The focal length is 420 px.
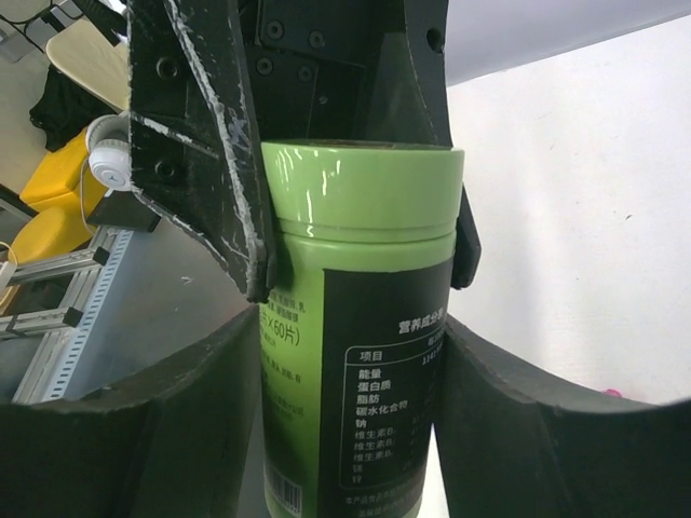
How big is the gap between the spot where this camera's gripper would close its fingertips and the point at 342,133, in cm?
7.2

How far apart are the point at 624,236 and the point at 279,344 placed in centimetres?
42.6

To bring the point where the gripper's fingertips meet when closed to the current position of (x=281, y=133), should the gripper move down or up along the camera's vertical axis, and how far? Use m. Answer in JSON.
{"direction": "up", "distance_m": 0.065}

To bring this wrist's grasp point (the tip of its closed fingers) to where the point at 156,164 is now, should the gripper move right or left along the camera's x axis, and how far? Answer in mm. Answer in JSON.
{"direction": "left", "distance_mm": 58}

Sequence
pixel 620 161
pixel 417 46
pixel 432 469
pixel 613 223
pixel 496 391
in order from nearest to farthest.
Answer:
1. pixel 496 391
2. pixel 417 46
3. pixel 432 469
4. pixel 613 223
5. pixel 620 161

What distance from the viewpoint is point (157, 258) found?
2.345 ft

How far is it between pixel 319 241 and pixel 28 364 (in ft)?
2.738

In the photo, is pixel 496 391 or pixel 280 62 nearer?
pixel 496 391

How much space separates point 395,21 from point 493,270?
0.356m

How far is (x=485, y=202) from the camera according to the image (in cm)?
50.3

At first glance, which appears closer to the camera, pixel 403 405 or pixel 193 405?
pixel 193 405

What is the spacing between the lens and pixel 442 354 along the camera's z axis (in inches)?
4.47

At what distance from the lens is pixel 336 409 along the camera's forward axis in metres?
0.102

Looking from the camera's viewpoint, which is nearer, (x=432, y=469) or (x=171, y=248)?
(x=432, y=469)

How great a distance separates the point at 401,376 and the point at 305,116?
3.96 inches

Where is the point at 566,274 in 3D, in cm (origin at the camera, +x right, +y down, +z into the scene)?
(21.9, 1.0, 41.7)

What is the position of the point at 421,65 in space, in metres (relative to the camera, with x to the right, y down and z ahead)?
(0.024, -0.063, 0.132)

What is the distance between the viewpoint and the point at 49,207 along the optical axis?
2.179 m

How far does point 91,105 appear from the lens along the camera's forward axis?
90.37 inches

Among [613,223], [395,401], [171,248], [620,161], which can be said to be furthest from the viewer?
[171,248]

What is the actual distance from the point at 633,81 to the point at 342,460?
23.40 inches

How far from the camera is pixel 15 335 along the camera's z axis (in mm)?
745

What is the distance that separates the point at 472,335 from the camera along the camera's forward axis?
0.368 ft

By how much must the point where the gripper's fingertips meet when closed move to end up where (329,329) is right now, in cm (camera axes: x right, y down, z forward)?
(-0.2, -0.3, -5.5)

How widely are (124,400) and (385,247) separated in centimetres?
5.4

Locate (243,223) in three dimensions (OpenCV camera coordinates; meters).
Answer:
(-0.021, -0.008, 0.086)

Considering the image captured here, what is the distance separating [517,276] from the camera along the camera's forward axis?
437 mm
